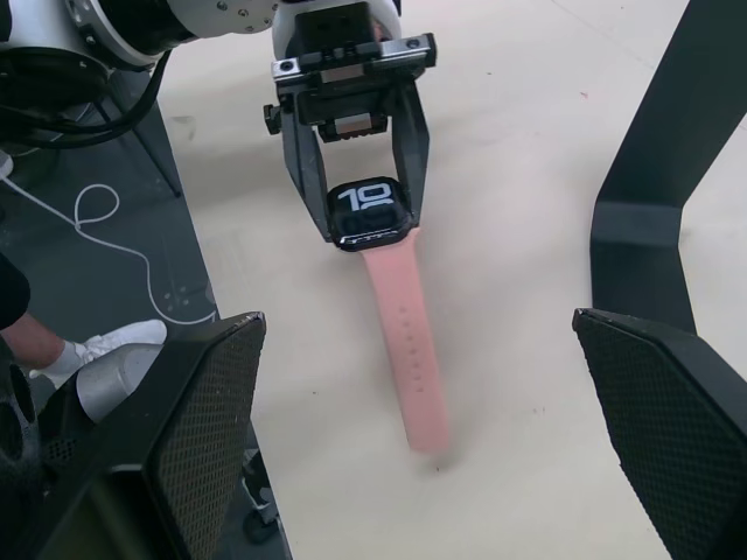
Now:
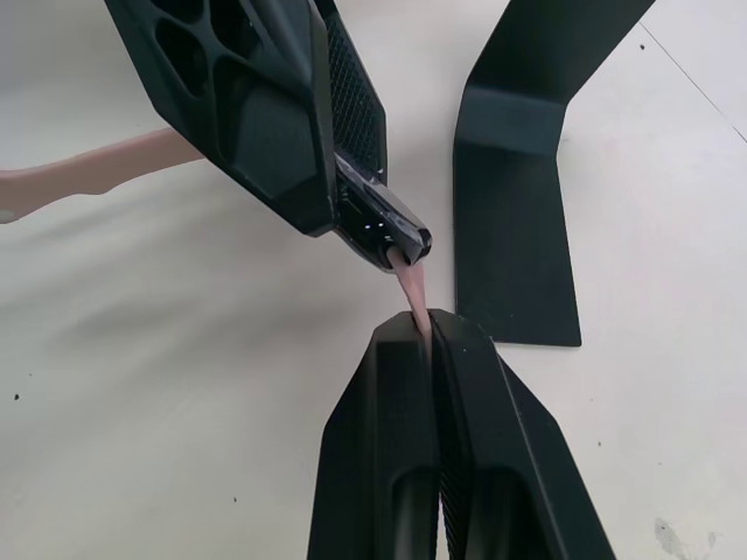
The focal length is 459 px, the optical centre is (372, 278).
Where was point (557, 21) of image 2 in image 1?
[657, 154]
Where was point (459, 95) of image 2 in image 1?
[590, 211]
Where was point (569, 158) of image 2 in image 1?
[692, 247]
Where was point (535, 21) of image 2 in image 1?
[640, 156]
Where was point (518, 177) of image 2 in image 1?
[646, 265]
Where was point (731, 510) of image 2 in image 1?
out of view
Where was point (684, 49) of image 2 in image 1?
out of view
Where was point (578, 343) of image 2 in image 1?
hidden
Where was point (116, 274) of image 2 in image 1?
[365, 334]
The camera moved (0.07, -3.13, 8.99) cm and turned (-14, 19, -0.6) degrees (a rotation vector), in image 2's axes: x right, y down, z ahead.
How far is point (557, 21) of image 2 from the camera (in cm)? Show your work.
Same point in image 1: (657, 154)
Lens distortion: small
Corrected for the turn = (657, 154) rotated by (14, -19, 0.6) degrees = (494, 52)
Disparity in x = 494 - 557 = -63 px
Pixels from centre = 494 - 372 = 122 px
Depth = (focal length · move right - pixels from centre · move ahead) / disparity = (459 · 0.07 - 122 · 8.99) / (-63) = (32.13 - 1096.78) / (-63) = -1064.65 / (-63) = 16.9 cm
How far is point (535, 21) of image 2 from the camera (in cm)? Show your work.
Same point in image 1: (640, 156)
Lens distortion: small
Corrected for the turn = (640, 156) rotated by (14, -19, 0.6) degrees = (480, 51)
Disparity in x = 480 - 535 = -55 px
Pixels from centre = 480 - 372 = 108 px
Depth = (focal length · move right - pixels from centre · move ahead) / disparity = (459 · 0.07 - 108 · 8.99) / (-55) = (32.13 - 970.92) / (-55) = -938.79 / (-55) = 17.1 cm
